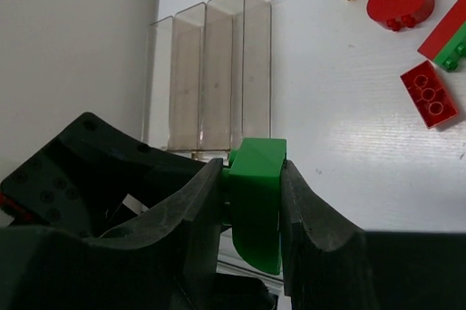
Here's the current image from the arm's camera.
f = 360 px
Q1. If I flick the red-and-green brick seen at (457, 27) sideways toward whichever left-or-right border of the image is closest, does it go right or left?
A1. Right.

Q2. In top-left-origin pixel coordinates, is the y of the red-and-green brick seen at (457, 27) minus the y of the red brick seen at (430, 95) negative or positive?
A2. Negative.

Q3. Is the horizontal gap from the red brick seen at (430, 95) to the left edge bigger than half the image width?
A3. Yes.

